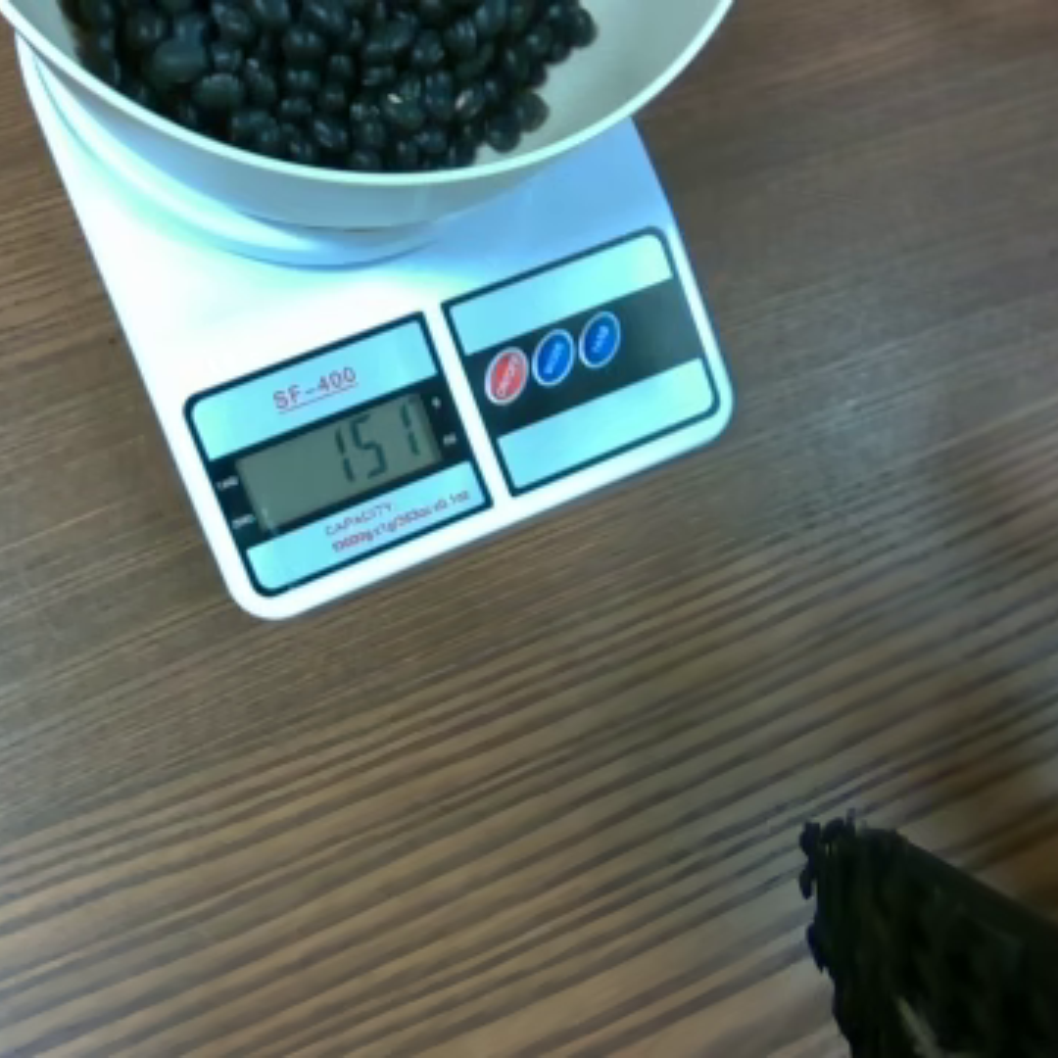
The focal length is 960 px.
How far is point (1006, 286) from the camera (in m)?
0.306
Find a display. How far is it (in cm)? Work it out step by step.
Location: (368, 451)
Edges: (250, 497), (427, 426)
Apparent size = √((427 - 250)² + (497 - 426)²) = 191 px
True size ≈ 5.0 cm
Distance from the camera = focal length · true size / apparent size = 960 · 5.0 / 191 = 25.1 cm
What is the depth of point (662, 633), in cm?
28.0
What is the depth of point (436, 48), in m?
0.221
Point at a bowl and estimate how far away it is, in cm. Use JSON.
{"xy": [230, 174], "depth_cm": 17.5}
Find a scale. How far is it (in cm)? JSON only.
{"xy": [421, 380], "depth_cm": 25.4}
